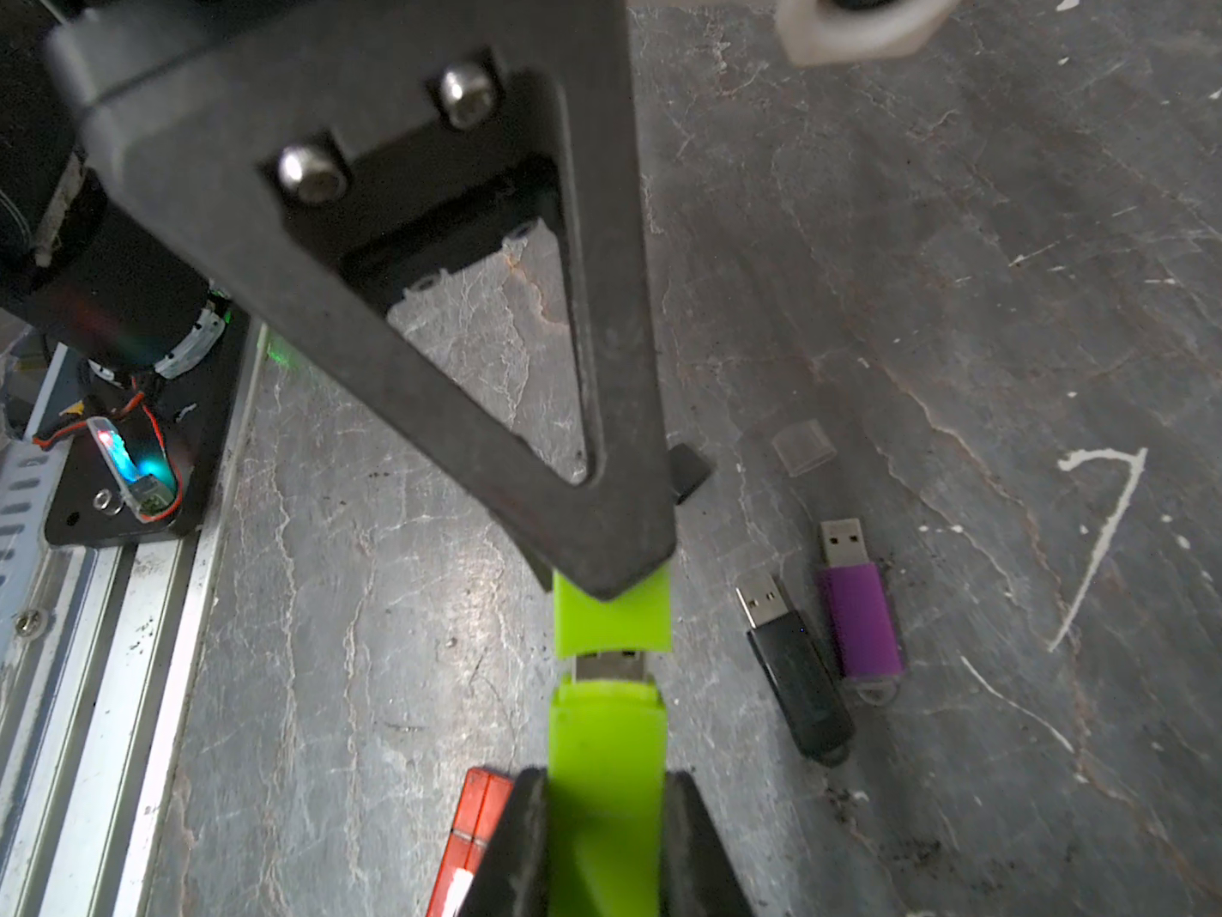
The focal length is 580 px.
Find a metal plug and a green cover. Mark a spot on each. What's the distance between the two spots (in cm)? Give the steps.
Metal plug: at (612, 666), depth ≈ 9.1 cm
Green cover: at (612, 615), depth ≈ 8.8 cm
Difference across the image ≈ 0.8 cm
Depth difference = 9.1 - 8.8 = 0.3 cm
Distance = √(difference across the image² + depth difference²) = √(0.8² + 0.3²) = 0.9 cm
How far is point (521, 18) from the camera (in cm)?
7.2
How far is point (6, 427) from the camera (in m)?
0.280
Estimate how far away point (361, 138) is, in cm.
7.0
